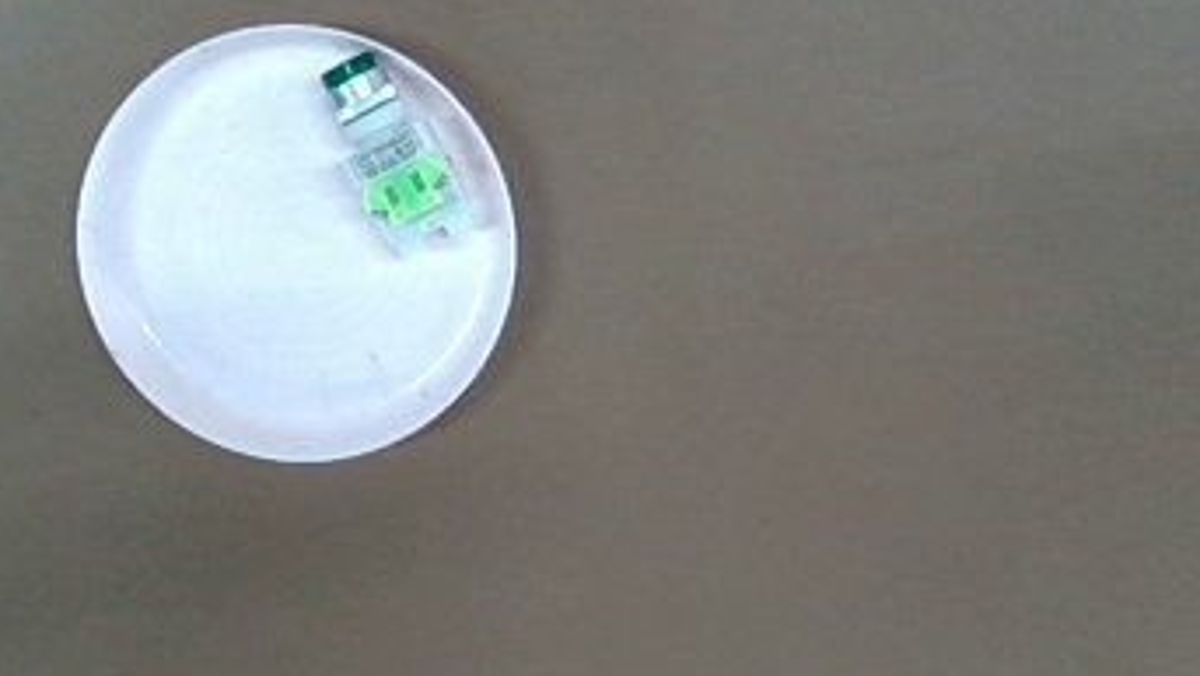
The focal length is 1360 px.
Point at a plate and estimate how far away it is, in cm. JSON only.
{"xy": [253, 299], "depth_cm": 58.6}
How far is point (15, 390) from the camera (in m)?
0.598
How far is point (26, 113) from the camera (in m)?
0.579
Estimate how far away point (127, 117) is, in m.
0.564
